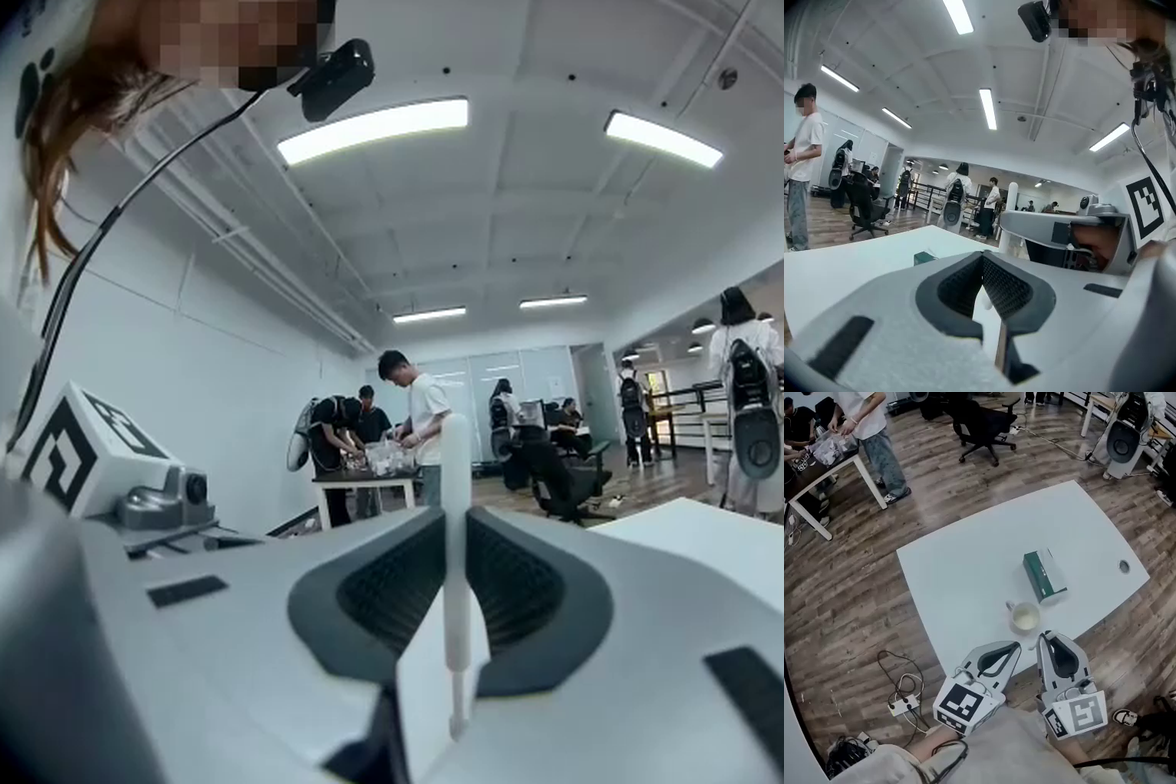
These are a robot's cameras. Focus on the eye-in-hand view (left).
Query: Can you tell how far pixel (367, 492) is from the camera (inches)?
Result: 115.0in
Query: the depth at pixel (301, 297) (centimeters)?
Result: 292.8cm
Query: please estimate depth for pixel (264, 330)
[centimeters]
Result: 301.2cm
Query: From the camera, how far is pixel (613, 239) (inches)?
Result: 107.7in
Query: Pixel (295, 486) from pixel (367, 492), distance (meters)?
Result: 1.006m
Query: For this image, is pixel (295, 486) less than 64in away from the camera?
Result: no
